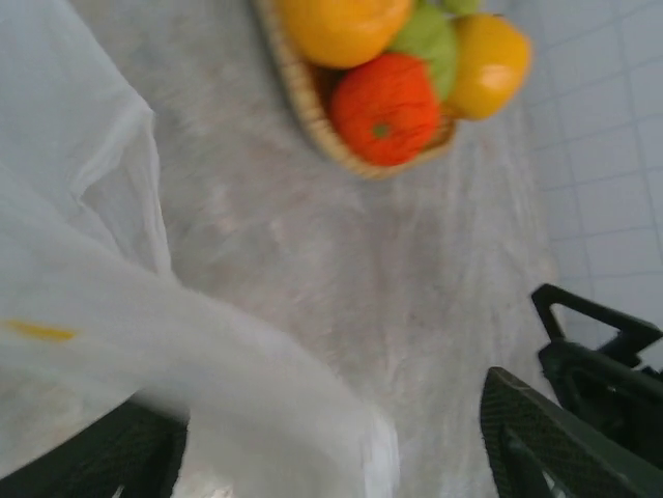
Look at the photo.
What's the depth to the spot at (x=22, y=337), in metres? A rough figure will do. 0.14
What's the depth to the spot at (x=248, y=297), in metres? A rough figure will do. 0.21
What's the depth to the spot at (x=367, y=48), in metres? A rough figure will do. 0.20
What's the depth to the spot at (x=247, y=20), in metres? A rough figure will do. 0.23
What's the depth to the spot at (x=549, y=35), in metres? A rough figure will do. 0.61
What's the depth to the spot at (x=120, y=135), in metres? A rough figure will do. 0.18
